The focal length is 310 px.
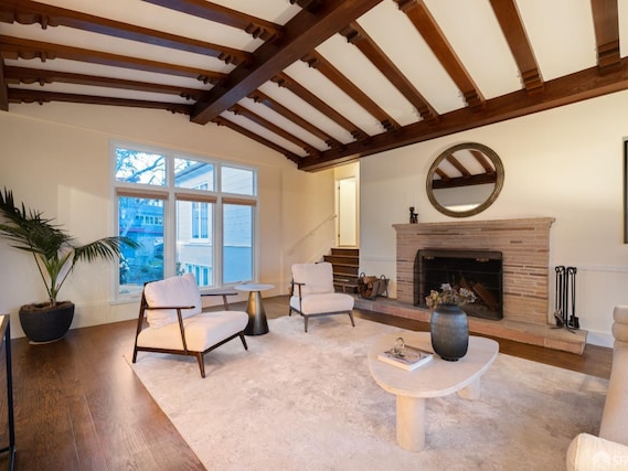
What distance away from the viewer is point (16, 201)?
13.1ft

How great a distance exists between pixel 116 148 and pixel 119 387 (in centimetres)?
370

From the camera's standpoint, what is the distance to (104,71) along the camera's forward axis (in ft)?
12.7

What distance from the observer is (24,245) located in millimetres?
4086

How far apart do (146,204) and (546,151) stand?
5.84 m

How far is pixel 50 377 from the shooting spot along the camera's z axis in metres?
2.81

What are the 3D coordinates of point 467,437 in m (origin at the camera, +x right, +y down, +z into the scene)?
(0.96, 1.26, 1.95)

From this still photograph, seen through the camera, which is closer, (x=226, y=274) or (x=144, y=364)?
(x=144, y=364)

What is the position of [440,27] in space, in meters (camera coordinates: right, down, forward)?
(1.29, -2.11, 3.16)

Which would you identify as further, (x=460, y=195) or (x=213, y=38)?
(x=460, y=195)

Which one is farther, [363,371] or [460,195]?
[460,195]

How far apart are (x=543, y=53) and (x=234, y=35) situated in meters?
3.29

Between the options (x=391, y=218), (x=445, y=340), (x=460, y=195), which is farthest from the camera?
(x=391, y=218)

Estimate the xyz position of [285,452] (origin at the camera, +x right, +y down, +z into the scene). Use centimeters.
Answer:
(-17, 128, 184)

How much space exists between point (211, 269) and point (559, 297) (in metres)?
5.36

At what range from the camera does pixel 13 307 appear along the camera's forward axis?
3967mm

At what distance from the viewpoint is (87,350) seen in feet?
11.6

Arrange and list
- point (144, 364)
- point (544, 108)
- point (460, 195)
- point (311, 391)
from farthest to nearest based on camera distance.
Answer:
point (460, 195) → point (544, 108) → point (144, 364) → point (311, 391)

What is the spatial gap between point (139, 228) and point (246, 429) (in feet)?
13.3

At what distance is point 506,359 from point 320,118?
4.28 meters

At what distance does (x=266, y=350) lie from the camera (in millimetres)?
3470

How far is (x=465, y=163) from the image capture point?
4.70m

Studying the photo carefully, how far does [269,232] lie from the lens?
262 inches
